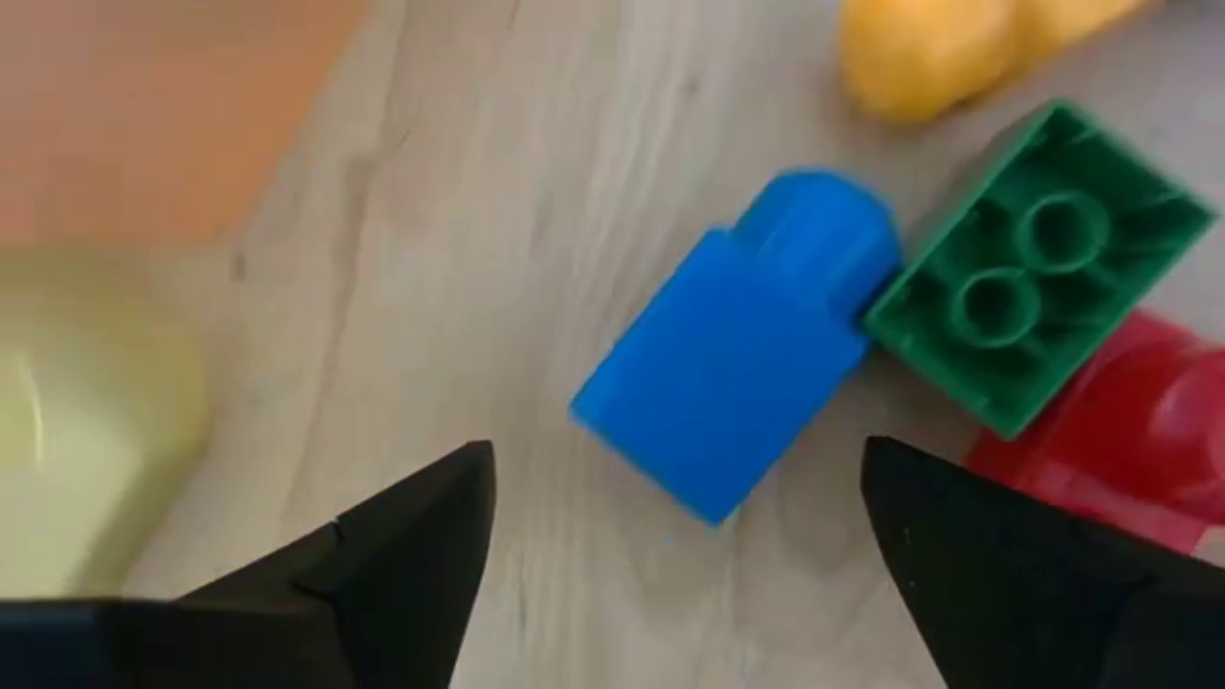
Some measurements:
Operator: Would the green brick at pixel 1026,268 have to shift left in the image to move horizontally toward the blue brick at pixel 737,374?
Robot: yes
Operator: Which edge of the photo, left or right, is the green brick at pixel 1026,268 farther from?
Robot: left
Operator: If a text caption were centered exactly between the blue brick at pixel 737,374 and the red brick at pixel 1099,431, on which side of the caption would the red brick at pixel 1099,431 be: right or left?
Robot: right
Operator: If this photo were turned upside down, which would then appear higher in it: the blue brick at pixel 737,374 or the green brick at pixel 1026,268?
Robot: the blue brick
